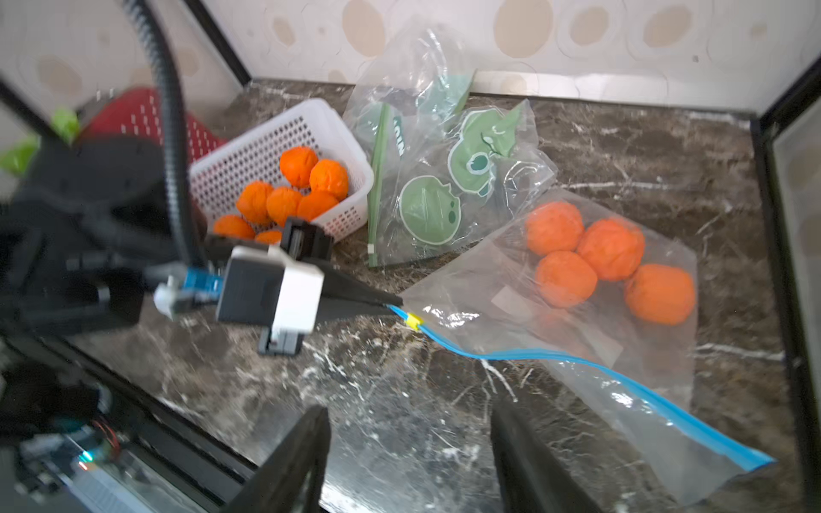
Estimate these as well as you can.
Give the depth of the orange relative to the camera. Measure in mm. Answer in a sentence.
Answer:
It's roughly 352 millimeters from the lens.
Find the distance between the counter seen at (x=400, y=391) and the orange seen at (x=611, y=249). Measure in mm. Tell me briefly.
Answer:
Best guess: 316 millimeters.
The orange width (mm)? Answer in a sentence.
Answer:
That'd be about 71 millimeters.
